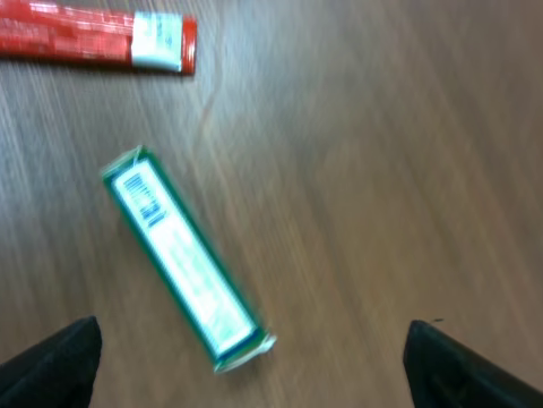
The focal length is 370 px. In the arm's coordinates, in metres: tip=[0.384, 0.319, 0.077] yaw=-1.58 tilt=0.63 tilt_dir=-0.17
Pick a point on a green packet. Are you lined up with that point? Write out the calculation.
Green packet: pixel (234, 336)
Where the gripper would land if it went straight down: (237, 315)
Gap right in the picture ~ -0.001 m
Gap up in the picture ~ -0.008 m
Picture right, in the arm's axes = (cos(yaw), sin(yaw)) = (cos(-1.58), sin(-1.58)) = (-0.009, -1.000)
Picture up, in the arm's axes = (-sin(yaw), cos(yaw)) = (1.000, -0.009)
Move = gap right * picture right + gap up * picture up = -0.001 * (-0.009, -1.000) + (-0.008) * (1.000, -0.009) = (-0.008, 0.001) m
New position = tip + move = (0.384, 0.319) + (-0.008, 0.001) = (0.376, 0.320) m
Distance to move = sqrt((-0.008)**2 + 0.001**2) = 0.008 m
Lined up (within 0.02 m)? 0.008 < 0.02, so yes
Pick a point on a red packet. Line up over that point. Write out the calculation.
Red packet: pixel (43, 30)
Where the gripper would land if it went straight down: (237, 315)
Gap right in the picture ~ -0.097 m
Gap up in the picture ~ 0.134 m
Picture right, in the arm's axes = (cos(yaw), sin(yaw)) = (cos(-1.58), sin(-1.58)) = (-0.009, -1.000)
Picture up, in the arm's axes = (-sin(yaw), cos(yaw)) = (1.000, -0.009)
Move = gap right * picture right + gap up * picture up = -0.097 * (-0.009, -1.000) + 0.134 * (1.000, -0.009) = (0.135, 0.096) m
New position = tip + move = (0.384, 0.319) + (0.135, 0.096) = (0.519, 0.415) m
Distance to move = sqrt(0.135**2 + 0.096**2) = 0.166 m
Lined up to begin with (within 0.02 m)? 0.166 >= 0.02, so no
